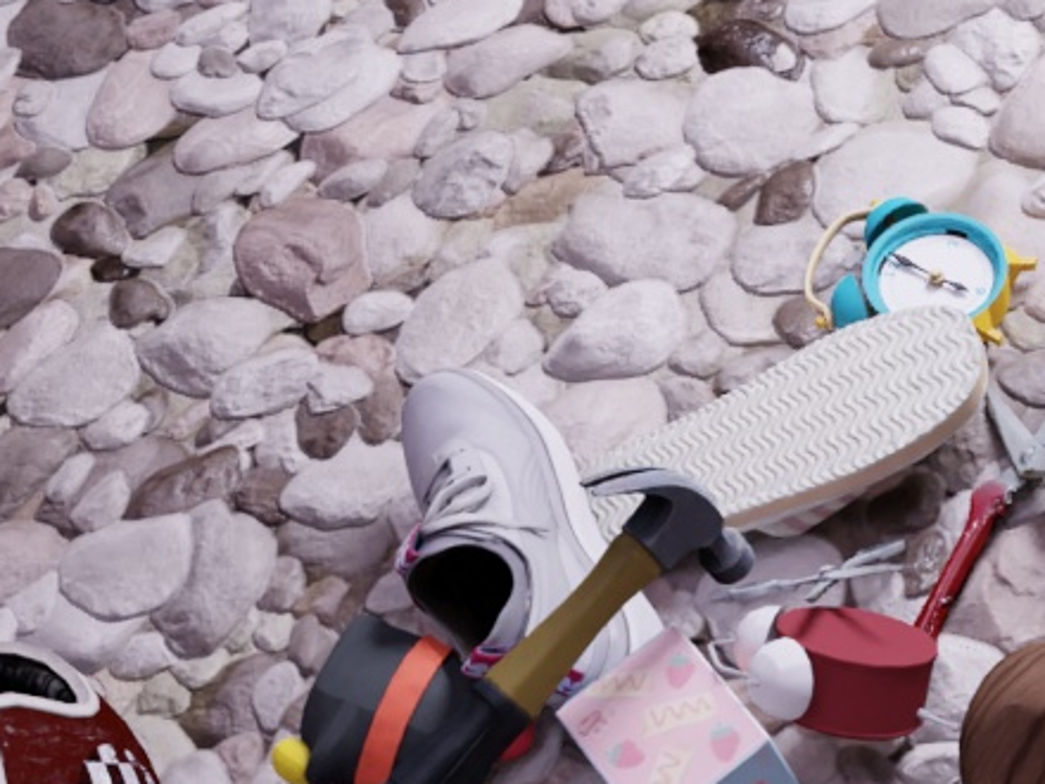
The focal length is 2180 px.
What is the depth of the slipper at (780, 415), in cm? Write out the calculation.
Edges: (601, 466), (986, 351)
Physical span parallel to the image plane ≈ 22.7 cm
Apparent span = sqrt((986 - 601)^2 + (466 - 351)^2) = 402 px
Depth = focal length * physical span / apparent span = 2180 * 22.7 / 402 = 123.1 cm
